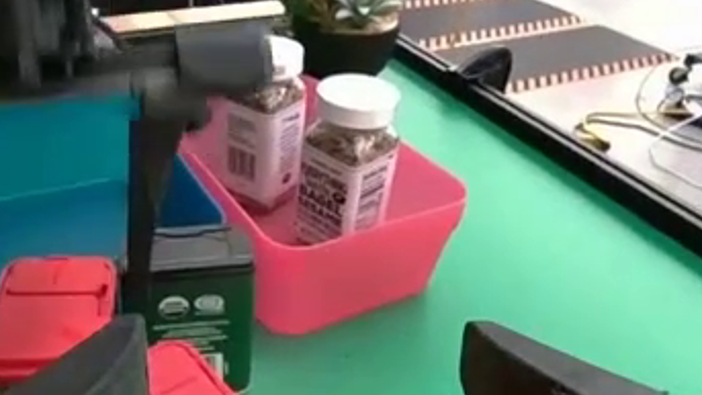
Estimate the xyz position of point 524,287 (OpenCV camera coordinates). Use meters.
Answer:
(0.103, 0.055, 0.422)

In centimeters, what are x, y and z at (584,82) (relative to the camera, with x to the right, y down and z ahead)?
(96.3, -47.9, 301.0)

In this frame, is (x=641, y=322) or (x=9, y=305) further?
(x=641, y=322)

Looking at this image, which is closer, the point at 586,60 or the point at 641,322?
the point at 641,322

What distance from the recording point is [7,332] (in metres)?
0.222

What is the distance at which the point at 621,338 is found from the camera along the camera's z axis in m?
0.393

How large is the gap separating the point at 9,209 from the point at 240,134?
0.169 metres

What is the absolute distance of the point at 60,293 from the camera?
24.3 centimetres

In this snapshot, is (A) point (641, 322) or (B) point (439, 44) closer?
(A) point (641, 322)

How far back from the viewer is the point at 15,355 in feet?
0.706

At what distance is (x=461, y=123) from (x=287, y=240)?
24.5 centimetres

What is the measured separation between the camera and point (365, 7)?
593 mm

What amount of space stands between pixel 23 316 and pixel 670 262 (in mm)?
402

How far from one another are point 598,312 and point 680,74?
9.814 ft

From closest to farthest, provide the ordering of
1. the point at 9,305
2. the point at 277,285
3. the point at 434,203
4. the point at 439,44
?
1. the point at 9,305
2. the point at 277,285
3. the point at 434,203
4. the point at 439,44

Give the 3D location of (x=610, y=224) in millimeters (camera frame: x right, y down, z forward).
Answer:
(178, 19, 497)

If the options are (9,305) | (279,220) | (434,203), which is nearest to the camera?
(9,305)

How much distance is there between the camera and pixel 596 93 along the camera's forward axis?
2.937 meters

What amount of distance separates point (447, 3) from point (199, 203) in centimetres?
361.4

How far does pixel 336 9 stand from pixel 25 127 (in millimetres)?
287

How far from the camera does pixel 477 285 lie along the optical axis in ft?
1.371

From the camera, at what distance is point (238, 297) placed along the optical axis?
0.926ft

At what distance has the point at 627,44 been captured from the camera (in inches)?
136.83
